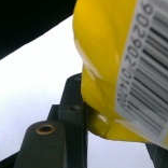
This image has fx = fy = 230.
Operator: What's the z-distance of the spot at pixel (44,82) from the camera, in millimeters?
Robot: 337 millimeters
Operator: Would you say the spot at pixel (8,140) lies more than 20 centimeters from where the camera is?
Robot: yes
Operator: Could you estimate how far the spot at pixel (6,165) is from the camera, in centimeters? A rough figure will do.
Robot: 7 centimeters
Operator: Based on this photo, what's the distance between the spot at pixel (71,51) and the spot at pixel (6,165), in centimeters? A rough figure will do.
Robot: 31 centimeters
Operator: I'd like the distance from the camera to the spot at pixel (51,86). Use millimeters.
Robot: 326 millimeters
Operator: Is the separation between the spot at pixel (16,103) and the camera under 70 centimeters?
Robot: yes
